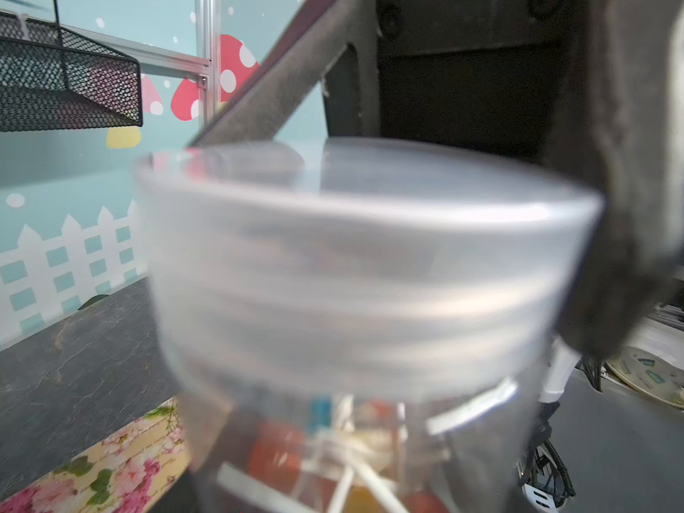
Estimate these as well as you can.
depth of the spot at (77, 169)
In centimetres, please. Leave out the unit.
51.1

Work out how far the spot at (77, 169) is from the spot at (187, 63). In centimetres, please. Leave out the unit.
31.4

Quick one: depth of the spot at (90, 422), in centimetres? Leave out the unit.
38.6

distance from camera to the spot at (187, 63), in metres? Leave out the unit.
0.632

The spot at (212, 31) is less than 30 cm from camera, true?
nope

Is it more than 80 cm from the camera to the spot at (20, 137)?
nope

